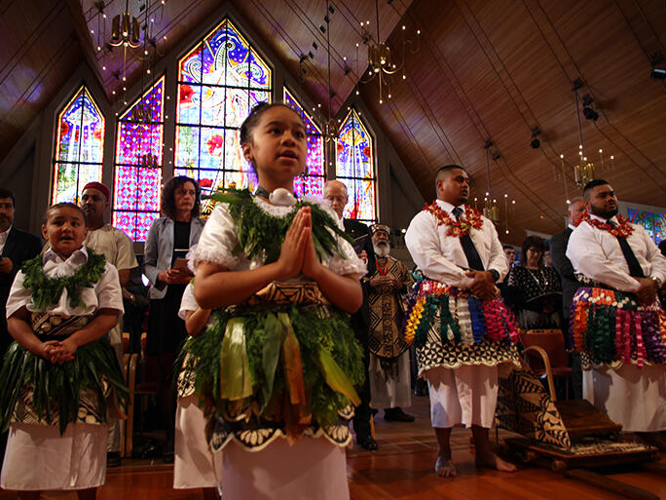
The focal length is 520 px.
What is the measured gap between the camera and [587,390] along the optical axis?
11.4 feet

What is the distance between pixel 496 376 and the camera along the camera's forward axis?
9.06 feet

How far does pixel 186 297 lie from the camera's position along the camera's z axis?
2077 mm

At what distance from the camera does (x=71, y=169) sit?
38.1 ft

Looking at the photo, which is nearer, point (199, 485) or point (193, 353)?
point (193, 353)

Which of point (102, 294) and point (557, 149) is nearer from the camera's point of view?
point (102, 294)

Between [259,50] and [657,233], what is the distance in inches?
392

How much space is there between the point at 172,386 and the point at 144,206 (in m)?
10.6

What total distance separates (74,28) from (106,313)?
9.70 m

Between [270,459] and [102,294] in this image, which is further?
[102,294]

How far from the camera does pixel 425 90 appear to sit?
11.2 metres

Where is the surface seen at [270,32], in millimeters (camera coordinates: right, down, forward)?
(-1554, -5362, 12749)

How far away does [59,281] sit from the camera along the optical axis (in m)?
2.09

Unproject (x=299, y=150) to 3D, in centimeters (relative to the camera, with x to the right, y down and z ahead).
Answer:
(-9, -27, 139)

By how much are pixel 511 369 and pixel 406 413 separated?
2.18 meters

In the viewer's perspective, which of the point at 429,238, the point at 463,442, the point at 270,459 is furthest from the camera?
the point at 463,442

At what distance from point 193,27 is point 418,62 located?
19.0ft

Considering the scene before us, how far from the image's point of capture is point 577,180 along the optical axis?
336 inches

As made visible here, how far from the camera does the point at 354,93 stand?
1353 cm

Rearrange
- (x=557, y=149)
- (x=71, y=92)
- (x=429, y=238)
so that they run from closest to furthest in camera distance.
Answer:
1. (x=429, y=238)
2. (x=557, y=149)
3. (x=71, y=92)

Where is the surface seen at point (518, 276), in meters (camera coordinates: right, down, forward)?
(1.80, 0.25, 5.06)

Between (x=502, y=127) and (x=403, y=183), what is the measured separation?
12.5ft

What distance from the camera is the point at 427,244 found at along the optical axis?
2.89 m
